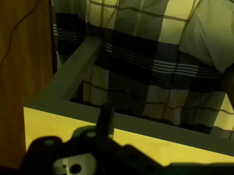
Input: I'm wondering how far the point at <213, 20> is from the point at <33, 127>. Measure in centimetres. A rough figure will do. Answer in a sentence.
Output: The distance of the point at <33, 127> from the point at <213, 20> is about 54 centimetres.
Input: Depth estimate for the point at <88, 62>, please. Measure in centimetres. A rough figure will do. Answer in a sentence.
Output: The distance between the lens and the point at <88, 62> is 64 centimetres.
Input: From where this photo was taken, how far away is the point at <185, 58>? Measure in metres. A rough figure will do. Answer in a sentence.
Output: Seen from the camera, the point at <185, 58> lies at a depth of 0.73 metres.
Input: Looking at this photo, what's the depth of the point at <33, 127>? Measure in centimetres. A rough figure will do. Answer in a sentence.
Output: The estimated depth of the point at <33, 127> from the camera is 47 centimetres.
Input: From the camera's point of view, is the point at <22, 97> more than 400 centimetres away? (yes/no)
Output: No
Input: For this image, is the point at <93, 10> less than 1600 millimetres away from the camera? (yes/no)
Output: Yes
